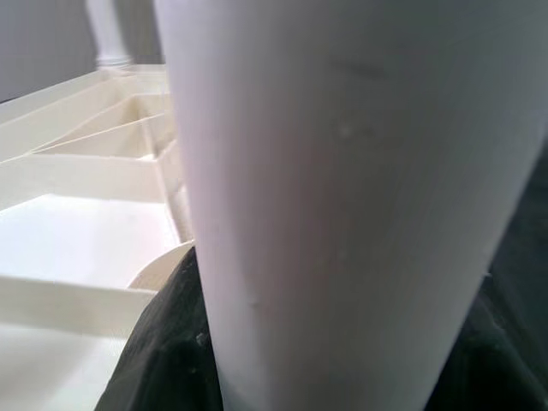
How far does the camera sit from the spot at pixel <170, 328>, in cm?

5.9 cm

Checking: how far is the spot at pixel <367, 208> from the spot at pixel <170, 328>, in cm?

3.8 cm

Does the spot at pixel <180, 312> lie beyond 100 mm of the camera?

no

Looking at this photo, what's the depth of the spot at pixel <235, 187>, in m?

0.055 m

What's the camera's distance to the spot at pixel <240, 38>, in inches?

1.9 in

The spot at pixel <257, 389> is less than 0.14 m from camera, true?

yes

